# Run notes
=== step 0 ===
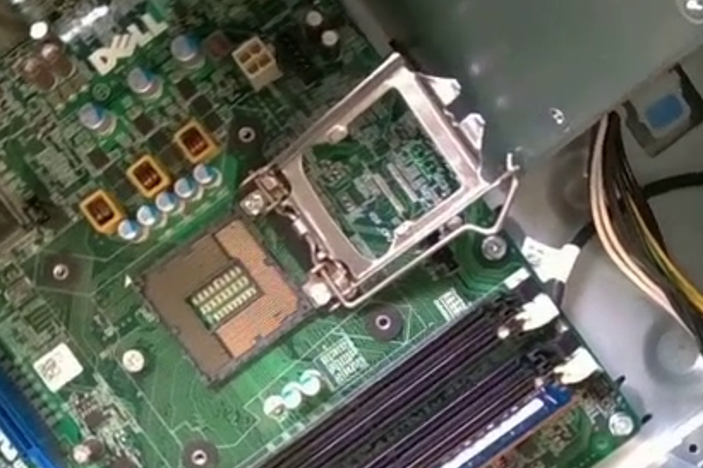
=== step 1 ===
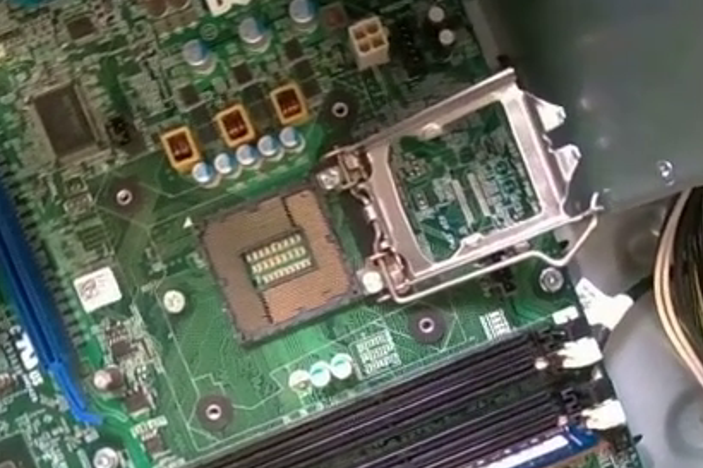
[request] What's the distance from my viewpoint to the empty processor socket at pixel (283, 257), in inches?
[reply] 8.6in
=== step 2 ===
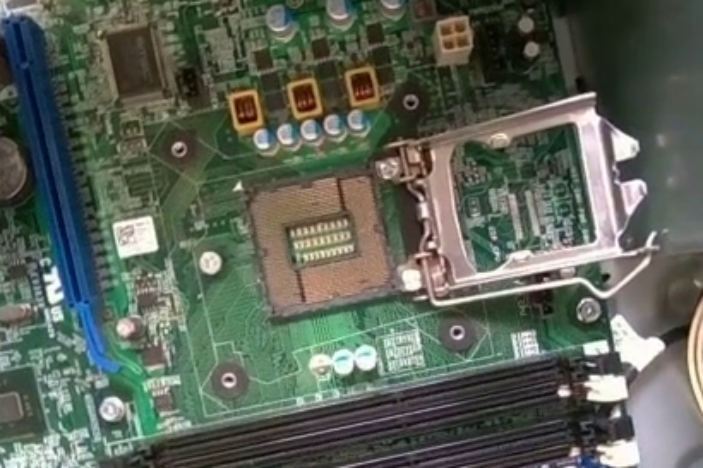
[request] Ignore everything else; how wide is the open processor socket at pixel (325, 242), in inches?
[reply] 1.5in
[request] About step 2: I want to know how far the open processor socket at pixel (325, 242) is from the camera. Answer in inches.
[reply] 8.5in
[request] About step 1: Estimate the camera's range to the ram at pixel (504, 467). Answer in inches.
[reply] 7.7in
